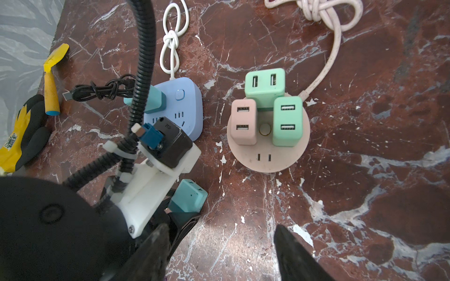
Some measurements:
If this image were displayed mirrored, would the yellow toy shovel show up on the right or left half?
a. right
b. left
a
When painting this scene from back to front, would the blue power strip be painted before the plug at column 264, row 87?
a. no
b. yes
b
Dragging both straight at the camera, does the blue power strip reach it after the plug?
a. yes
b. no
a
Listing them right to left as the camera sees them, which should I name first, the blue power strip or the plug?
a. the blue power strip
b. the plug
b
If the arm must stay on the far side of the blue power strip from the yellow toy shovel, which side of the blue power strip should it be on, right or left?
a. left
b. right
b
